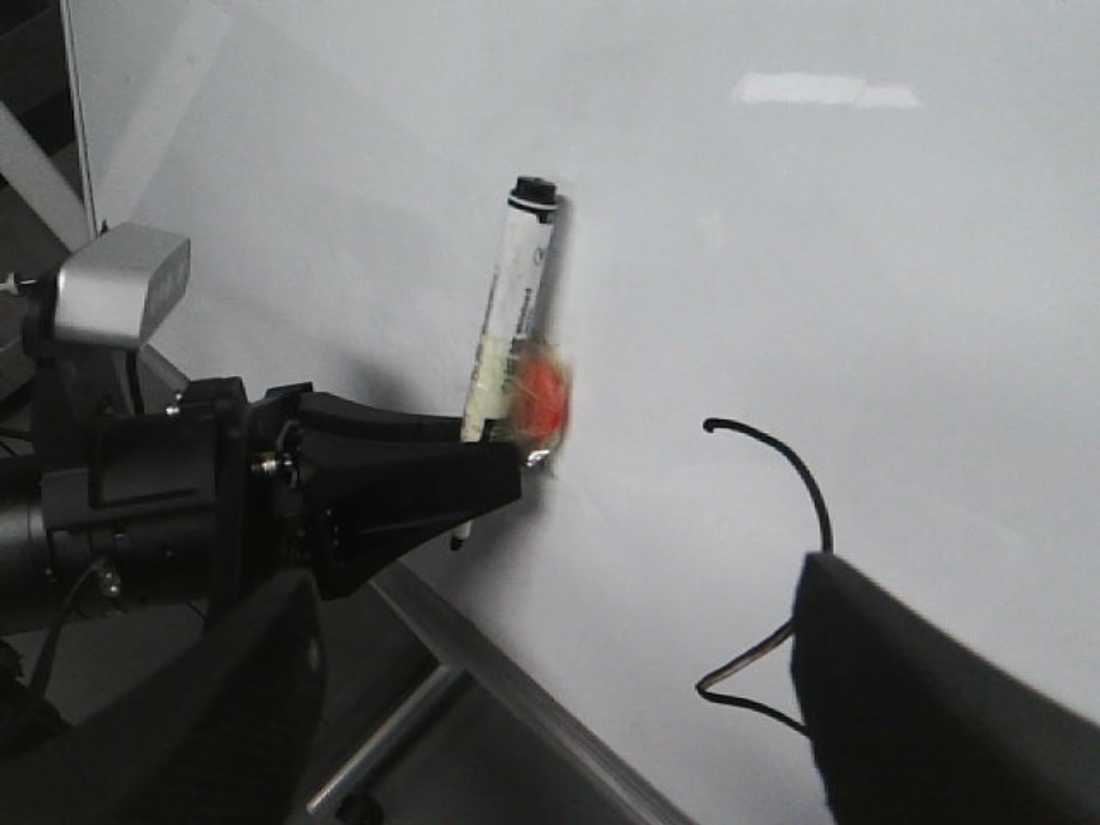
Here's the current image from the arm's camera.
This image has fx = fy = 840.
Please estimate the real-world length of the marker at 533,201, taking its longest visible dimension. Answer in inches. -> It measures roughly 3.5 in.
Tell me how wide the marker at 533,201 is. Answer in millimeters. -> Just about 15 mm.
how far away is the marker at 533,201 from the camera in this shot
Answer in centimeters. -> It's about 25.6 cm away.
